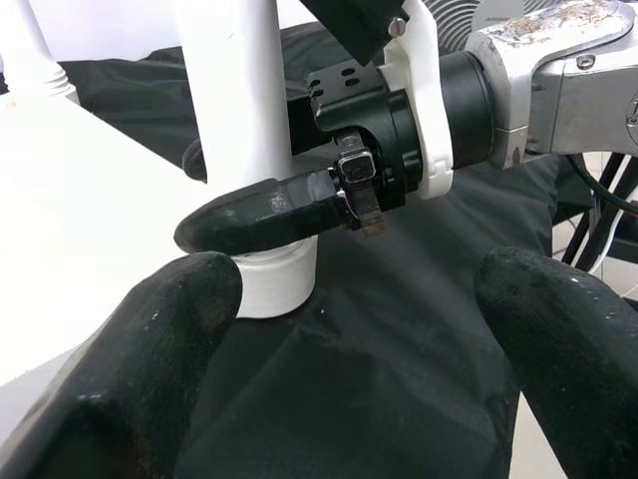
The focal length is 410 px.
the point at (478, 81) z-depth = 147 mm
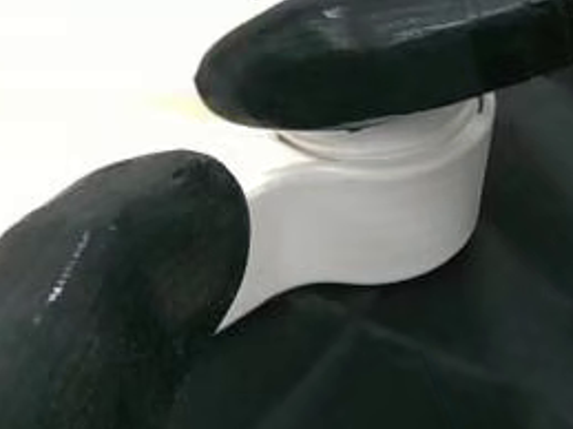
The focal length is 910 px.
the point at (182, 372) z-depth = 89 mm
